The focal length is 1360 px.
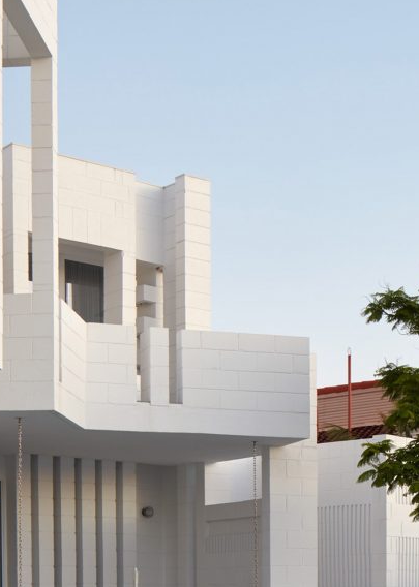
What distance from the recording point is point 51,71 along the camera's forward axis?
15.7 m

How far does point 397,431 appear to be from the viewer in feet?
55.5

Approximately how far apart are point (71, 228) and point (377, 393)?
50.9 feet

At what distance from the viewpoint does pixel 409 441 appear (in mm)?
17866

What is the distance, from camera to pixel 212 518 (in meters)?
20.8

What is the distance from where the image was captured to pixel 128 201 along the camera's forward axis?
21.9m

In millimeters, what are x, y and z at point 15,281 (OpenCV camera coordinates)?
(-2527, -153, 17673)

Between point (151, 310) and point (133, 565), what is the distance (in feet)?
14.0

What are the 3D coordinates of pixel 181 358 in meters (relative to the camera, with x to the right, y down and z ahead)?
(-0.36, 0.83, 17.44)

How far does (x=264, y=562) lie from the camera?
719 inches

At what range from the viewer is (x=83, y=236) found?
69.1 feet

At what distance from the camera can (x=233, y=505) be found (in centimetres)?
2018

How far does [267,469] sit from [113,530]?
3509 millimetres

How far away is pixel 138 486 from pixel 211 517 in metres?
1.33

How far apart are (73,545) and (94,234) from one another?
481cm

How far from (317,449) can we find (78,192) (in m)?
5.53

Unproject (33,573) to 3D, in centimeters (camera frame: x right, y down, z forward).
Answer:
(-258, 410, 1977)

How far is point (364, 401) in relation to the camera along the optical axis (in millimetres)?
34630
